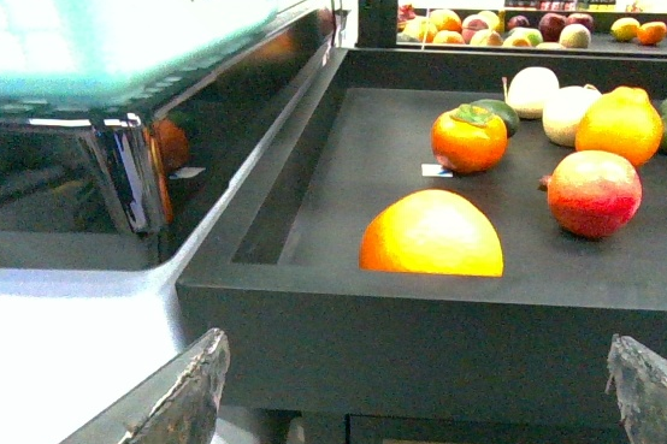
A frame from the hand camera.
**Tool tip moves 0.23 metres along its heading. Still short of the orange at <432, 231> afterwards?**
No.

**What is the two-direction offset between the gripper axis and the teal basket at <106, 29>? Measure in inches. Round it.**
Left: 5 inches; up: 2 inches.

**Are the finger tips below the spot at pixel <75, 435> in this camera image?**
No.

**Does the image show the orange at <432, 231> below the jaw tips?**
No.

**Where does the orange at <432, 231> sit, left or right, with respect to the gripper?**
Right.

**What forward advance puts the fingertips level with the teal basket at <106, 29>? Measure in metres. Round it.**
Approx. 0.14 metres.

